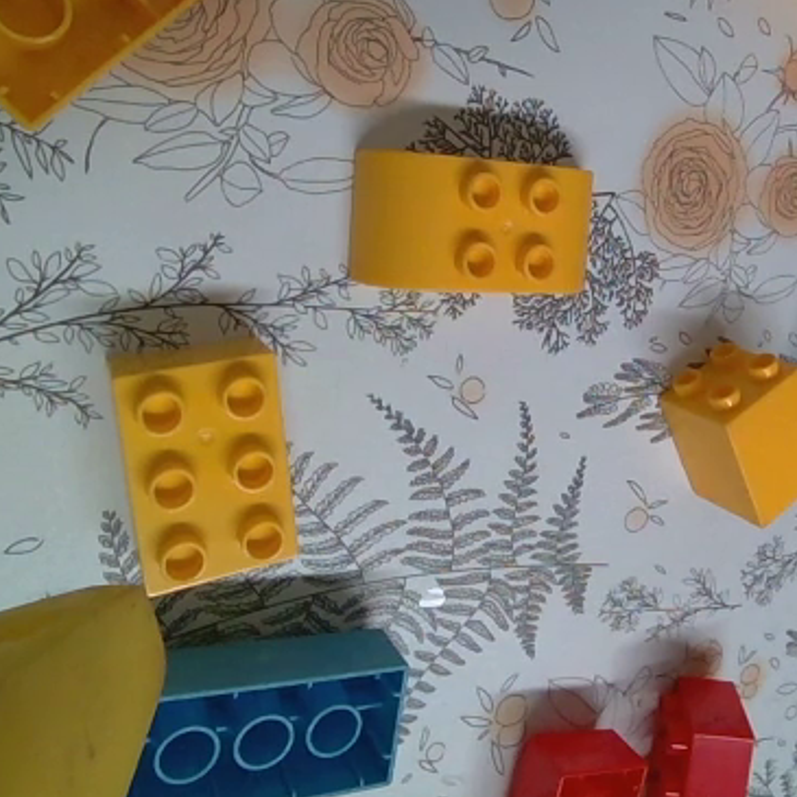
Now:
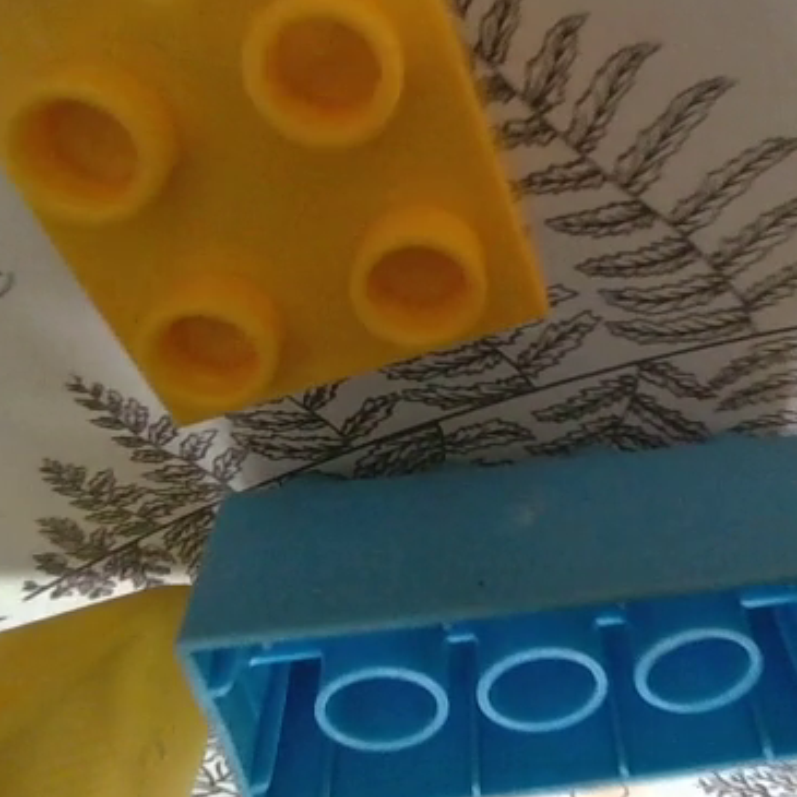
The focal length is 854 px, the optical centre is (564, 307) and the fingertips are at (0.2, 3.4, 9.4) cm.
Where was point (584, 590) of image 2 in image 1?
[292, 678]
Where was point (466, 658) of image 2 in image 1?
[233, 722]
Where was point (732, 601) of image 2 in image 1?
[351, 695]
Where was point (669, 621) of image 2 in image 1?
[325, 700]
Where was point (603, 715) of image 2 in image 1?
[286, 768]
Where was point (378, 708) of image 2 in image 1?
[186, 755]
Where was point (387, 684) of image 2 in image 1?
[195, 736]
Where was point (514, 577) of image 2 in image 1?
[261, 675]
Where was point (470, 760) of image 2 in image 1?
[220, 793]
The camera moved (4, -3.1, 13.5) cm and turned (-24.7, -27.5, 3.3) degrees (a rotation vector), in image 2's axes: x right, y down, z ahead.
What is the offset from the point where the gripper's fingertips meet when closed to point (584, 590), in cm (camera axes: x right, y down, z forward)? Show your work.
Match in image 1: (292, 678)
Lens distortion: small
With the camera's turn undone = (292, 678) rotated by (24.7, 27.5, -3.3) degrees = (732, 280)
Disparity in y = 280 - 590 = -310 px
Pixels from centre = 280 - 307 = -27 px
Depth = (focal length * move down - pixels from centre * move ahead) / disparity = (854 * (-3.1) - (-27) * 13.5) / (-310) = (-2647.4 - (-364.5)) / (-310) = -2282.9 / (-310) = 7.4 cm
Right of the camera = (x - centre x) * depth / focal length = (584 - 564) * 7.4 / 854 = 0.2 cm
Down from the camera = (y - centre y) * depth / focal length = (590 - 307) * 7.4 / 854 = 2.5 cm
From the fingertips = (right, down, depth) - fingertips = (0.2, 2.5, 7.4) - (0.2, 3.4, 9.4) = (0.0, -0.9, -2.0) cm
Is that point where the fingertips would close? maybe
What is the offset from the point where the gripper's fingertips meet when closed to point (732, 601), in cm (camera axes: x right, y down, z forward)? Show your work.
Match in image 1: (351, 695)
Lens distortion: small
With the camera's turn undone = (351, 695) rotated by (24.7, 27.5, -3.3) degrees = (786, 296)
Disparity in y = 296 - 601 = -305 px
Pixels from centre = 296 - 307 = -11 px
Depth = (focal length * move down - pixels from centre * move ahead) / disparity = (854 * (-3.1) - (-11) * 13.5) / (-305) = (-2647.4 - (-148.5)) / (-305) = -2498.9 / (-305) = 8.2 cm
Right of the camera = (x - centre x) * depth / focal length = (732 - 564) * 8.2 / 854 = 1.6 cm
Down from the camera = (y - centre y) * depth / focal length = (601 - 307) * 8.2 / 854 = 2.8 cm
From the fingertips = (right, down, depth) - fingertips = (1.6, 2.8, 8.2) - (0.2, 3.4, 9.4) = (1.4, -0.6, -1.2) cm
Is that point where the fingertips would close? maybe
